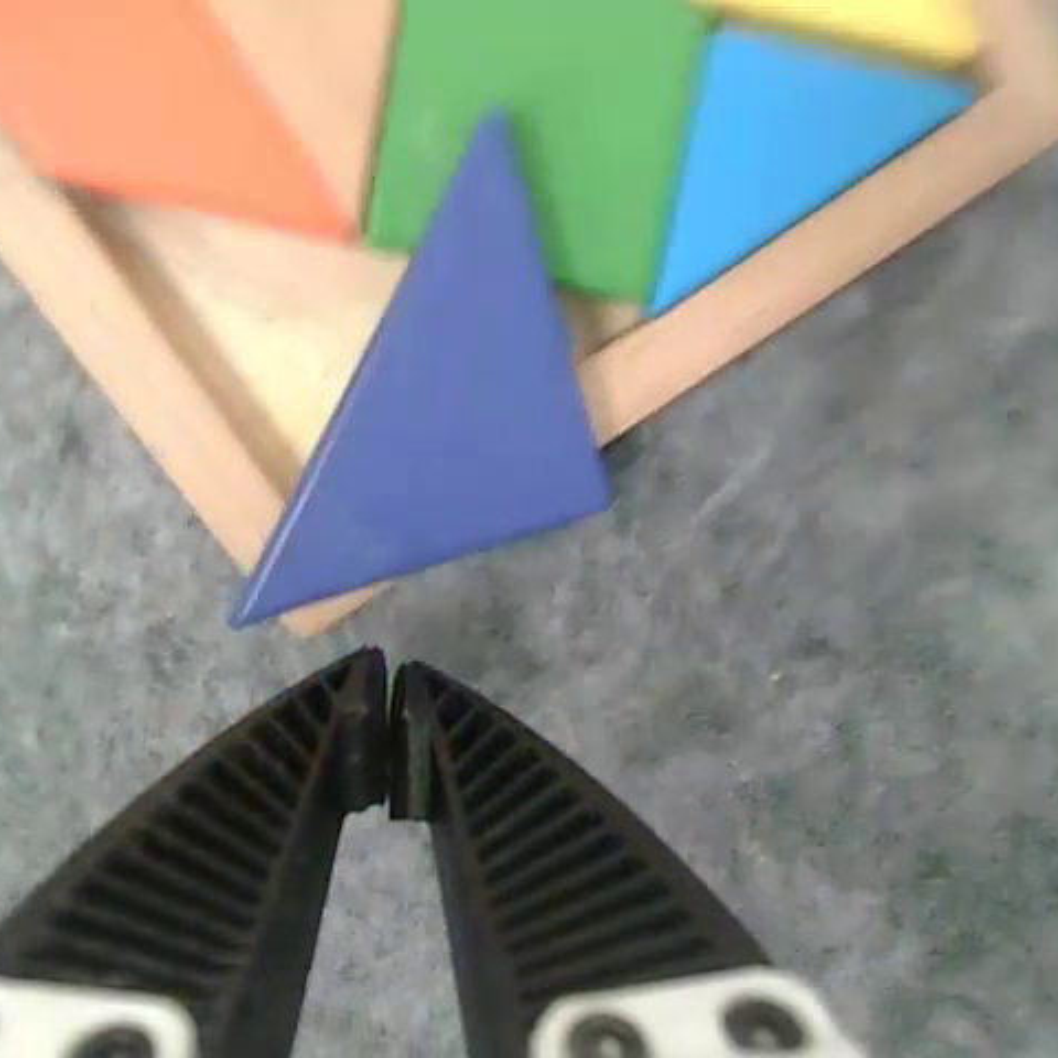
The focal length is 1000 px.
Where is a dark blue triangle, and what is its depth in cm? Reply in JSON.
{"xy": [444, 422], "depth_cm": 11.9}
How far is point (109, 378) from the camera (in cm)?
12.2
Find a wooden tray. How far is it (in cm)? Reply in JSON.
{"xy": [49, 245], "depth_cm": 11.9}
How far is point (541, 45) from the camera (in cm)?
11.7
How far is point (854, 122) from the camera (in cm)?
12.3
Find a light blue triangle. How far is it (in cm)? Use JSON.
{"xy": [796, 133], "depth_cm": 12.3}
